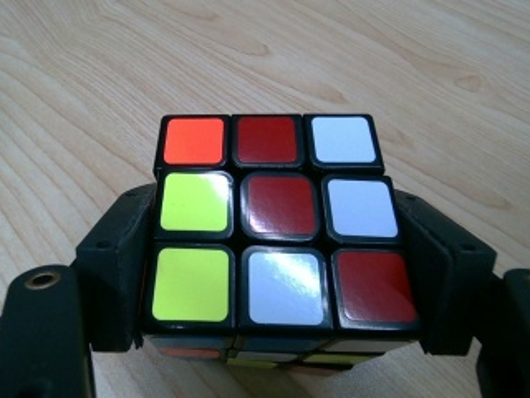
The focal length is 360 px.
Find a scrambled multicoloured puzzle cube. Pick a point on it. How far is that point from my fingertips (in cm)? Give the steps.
Where the fingertips would meet: pixel (264, 219), depth ≈ 11.2 cm
Scrambled multicoloured puzzle cube: pixel (279, 286), depth ≈ 7.6 cm
Ahead = object depth - fingertip depth = 7.6 - 11.2 = -3.6 cm
Right of the fingertips ≈ 0.0 cm
Down from the fingertips ≈ 1.2 cm
Distance = √(ahead² + right² + down²) = √((-3.6)² + 0.0² + 1.2²) = 3.8 cm
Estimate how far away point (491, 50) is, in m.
0.198
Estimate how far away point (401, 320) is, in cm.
7.4
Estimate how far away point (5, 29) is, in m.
0.202
